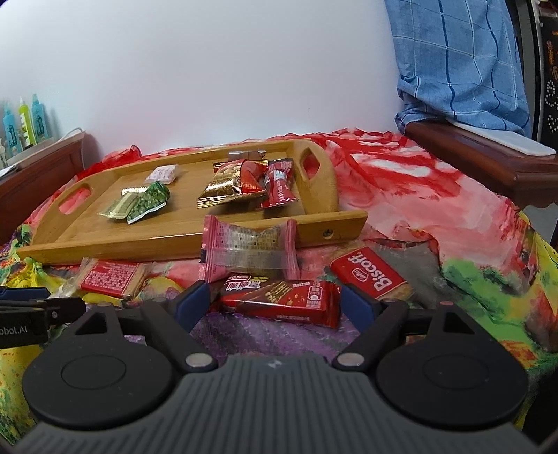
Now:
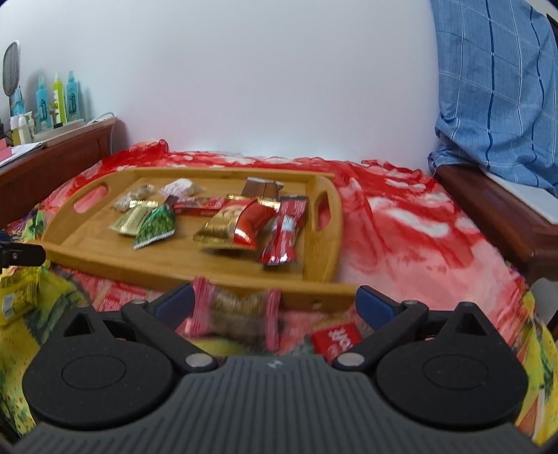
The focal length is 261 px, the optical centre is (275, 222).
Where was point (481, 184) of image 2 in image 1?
[452, 131]
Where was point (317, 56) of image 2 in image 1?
[274, 39]
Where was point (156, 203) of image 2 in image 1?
[144, 188]
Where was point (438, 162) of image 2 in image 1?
[406, 120]
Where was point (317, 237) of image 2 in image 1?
[310, 183]
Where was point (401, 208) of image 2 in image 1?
[380, 159]
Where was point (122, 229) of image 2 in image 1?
[112, 214]
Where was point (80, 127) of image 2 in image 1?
[51, 145]
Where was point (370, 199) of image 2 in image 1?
[350, 154]
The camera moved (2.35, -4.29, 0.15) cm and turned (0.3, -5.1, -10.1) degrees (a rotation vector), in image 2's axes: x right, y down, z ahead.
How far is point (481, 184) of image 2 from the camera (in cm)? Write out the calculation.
In image 1: (452, 131)
Lens distortion: too large to triangulate
Depth by eye ≈ 42.4 cm
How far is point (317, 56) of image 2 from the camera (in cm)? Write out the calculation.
In image 1: (274, 39)
Lens distortion: too large to triangulate
Depth by eye ≈ 53.9 cm
